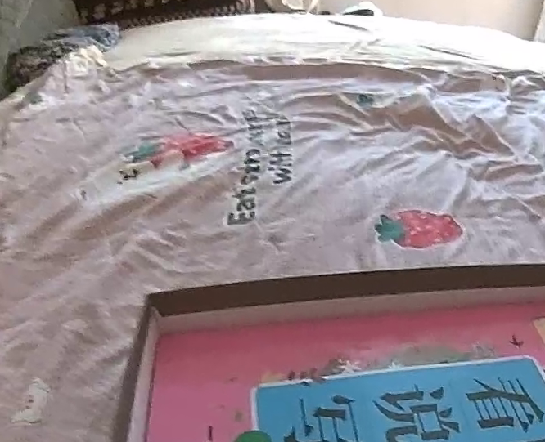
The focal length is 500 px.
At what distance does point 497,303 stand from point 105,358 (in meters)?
0.26

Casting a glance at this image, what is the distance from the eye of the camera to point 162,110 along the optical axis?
659 mm

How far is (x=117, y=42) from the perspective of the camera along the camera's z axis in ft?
4.42

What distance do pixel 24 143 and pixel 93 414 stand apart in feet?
1.52

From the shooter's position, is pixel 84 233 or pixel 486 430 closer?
pixel 486 430

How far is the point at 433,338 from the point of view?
286 mm

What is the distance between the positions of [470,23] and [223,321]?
288.3 cm

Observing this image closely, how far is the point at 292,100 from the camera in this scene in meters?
0.67

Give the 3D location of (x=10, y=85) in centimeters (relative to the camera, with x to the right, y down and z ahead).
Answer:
(-64.3, -36.7, 109.0)

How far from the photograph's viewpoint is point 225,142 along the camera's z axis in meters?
0.56

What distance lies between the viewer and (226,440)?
0.774ft

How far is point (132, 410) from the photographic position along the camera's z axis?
0.23 metres

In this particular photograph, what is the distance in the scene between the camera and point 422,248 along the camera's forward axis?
38.1 cm

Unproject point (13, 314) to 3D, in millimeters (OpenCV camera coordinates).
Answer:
(-188, 52, 326)

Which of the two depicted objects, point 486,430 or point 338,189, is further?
point 338,189

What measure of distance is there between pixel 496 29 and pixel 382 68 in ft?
7.71

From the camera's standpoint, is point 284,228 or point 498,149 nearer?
point 284,228
